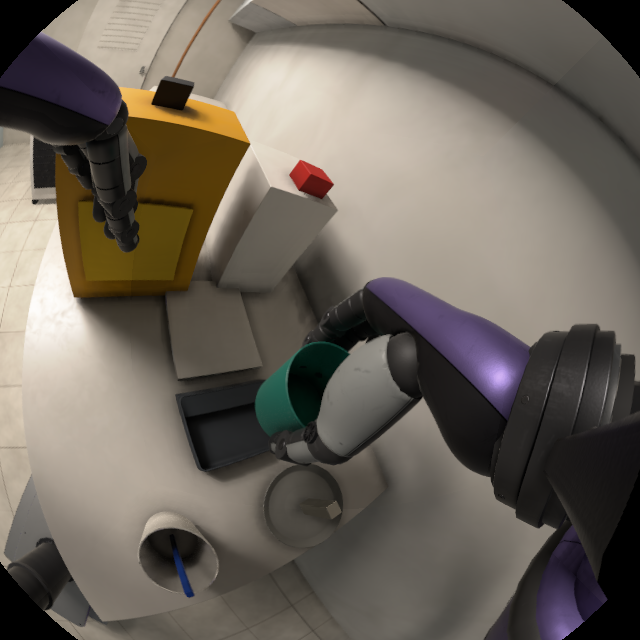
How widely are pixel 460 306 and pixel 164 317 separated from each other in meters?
0.576

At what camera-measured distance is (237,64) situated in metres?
1.436

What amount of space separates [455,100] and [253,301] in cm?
70.4

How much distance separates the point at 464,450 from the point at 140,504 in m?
0.433

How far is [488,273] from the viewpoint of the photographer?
1.167 feet

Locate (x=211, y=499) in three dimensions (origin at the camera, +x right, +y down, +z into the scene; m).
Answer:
(-0.181, 0.299, 0.297)

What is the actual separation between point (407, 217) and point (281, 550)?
0.716m

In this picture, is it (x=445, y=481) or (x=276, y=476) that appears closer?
(x=276, y=476)

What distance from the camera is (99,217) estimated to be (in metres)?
0.169

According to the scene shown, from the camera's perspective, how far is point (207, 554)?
0.193 m

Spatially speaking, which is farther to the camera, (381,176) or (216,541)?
(381,176)

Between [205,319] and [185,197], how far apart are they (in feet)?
0.838

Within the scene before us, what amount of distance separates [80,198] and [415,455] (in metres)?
0.773

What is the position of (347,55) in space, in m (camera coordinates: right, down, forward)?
(0.103, -0.990, 0.507)

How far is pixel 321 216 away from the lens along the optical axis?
1.474ft

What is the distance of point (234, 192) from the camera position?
0.447 meters

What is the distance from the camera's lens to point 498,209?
12.76 inches

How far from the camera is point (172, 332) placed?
0.401 metres

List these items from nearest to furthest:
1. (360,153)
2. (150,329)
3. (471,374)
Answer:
(471,374) < (150,329) < (360,153)

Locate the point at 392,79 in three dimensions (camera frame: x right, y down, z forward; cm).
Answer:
(20.5, -68.2, 41.9)

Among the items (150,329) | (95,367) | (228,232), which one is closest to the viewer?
(95,367)

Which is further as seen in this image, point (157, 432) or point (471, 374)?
point (157, 432)

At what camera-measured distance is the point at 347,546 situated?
624 millimetres
